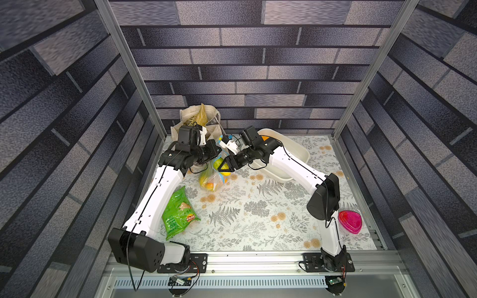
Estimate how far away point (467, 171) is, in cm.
53.6
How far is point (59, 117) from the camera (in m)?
0.540
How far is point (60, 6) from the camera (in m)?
0.546
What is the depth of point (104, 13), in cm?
71.2
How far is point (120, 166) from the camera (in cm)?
83.3
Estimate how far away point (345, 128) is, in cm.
118.2
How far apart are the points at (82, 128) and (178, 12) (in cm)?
58.6
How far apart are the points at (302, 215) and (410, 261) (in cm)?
42.9
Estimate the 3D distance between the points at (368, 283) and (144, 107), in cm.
137.3
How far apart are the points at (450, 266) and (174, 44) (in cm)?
134.1
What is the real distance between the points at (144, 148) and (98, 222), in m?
0.451
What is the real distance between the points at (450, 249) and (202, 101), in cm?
120.1
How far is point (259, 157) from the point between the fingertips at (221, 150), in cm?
20.5
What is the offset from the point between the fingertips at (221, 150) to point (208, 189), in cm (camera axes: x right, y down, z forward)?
-6.7, 18.5, 7.7
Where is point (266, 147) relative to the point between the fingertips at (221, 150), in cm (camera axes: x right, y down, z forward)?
17.1, -0.7, -15.3
